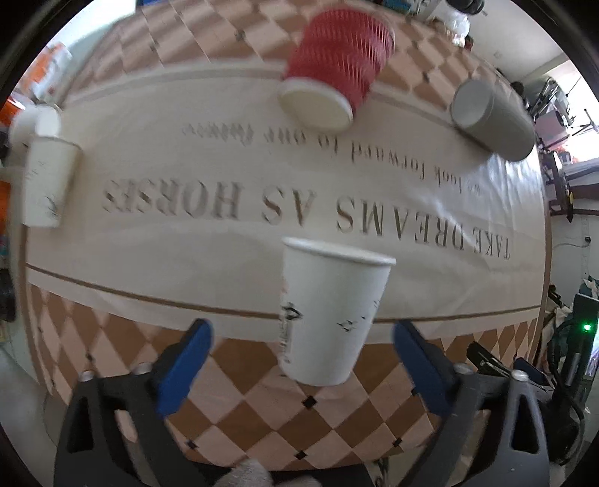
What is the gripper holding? nothing, its jaws are open
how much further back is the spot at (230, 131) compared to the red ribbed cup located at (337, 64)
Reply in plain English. Roughly 5.2 centimeters.
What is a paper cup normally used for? It is normally used for holding drinks.
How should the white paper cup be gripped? gently, to avoid crushing it
